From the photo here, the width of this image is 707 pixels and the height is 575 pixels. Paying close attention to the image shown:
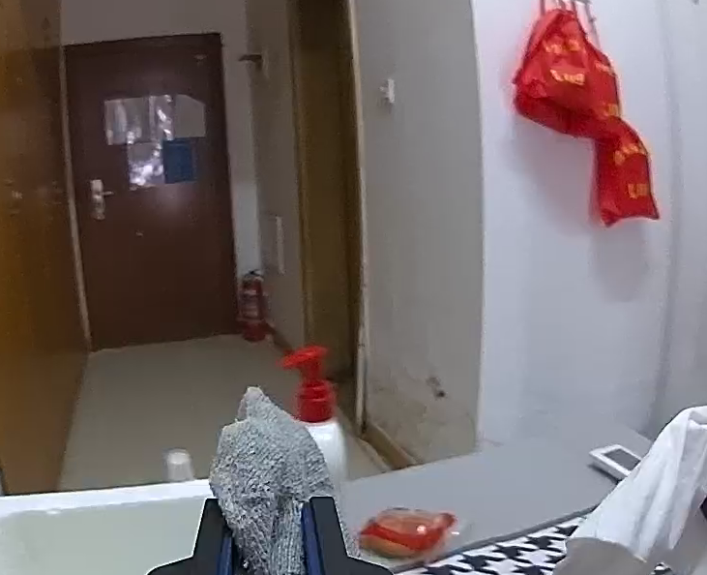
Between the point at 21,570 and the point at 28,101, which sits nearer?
the point at 21,570

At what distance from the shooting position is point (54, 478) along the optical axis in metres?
1.910

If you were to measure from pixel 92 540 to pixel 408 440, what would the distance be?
1818mm

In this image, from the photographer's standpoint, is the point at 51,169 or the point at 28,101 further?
the point at 51,169

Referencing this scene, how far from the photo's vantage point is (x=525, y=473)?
0.627m

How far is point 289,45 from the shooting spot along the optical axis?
286.2cm

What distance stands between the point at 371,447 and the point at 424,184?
3.565ft

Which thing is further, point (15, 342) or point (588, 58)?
point (15, 342)

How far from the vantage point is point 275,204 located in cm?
342.4

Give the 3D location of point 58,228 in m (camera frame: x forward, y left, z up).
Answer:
(2.897, 1.555, 0.347)

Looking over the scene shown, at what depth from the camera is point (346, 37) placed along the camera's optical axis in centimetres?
216.7

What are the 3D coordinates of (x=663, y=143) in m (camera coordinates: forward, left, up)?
(1.688, -1.000, 0.478)

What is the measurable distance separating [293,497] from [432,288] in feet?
5.554

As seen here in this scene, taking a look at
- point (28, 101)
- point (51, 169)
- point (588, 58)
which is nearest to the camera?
point (588, 58)

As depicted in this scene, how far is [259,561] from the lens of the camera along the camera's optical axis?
0.103m

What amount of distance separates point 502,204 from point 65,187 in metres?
2.881

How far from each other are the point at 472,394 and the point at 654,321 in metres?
0.714

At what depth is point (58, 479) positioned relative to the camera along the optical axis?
1.950 m

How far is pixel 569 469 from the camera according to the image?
2.079 ft

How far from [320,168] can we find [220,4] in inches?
66.63

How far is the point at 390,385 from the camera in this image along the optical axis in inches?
84.59

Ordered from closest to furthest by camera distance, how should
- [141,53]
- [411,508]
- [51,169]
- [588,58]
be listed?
[411,508]
[588,58]
[51,169]
[141,53]

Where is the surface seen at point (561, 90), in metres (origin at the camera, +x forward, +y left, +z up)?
(1.380, -0.529, 0.499)
